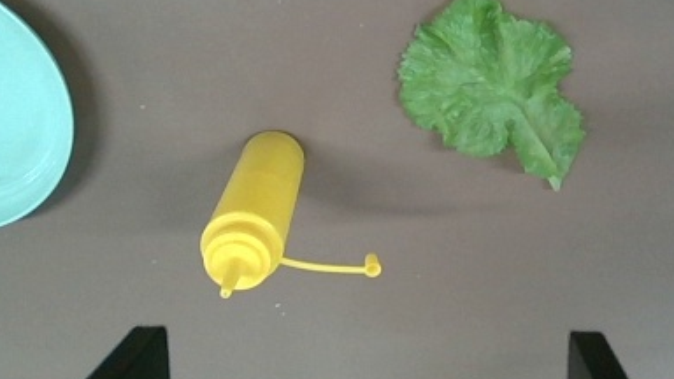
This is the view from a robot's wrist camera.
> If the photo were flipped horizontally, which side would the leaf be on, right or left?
Left.
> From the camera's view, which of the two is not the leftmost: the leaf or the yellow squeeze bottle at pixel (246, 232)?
The leaf.
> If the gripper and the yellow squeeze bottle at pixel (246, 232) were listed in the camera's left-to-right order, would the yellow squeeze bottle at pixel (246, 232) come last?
No.
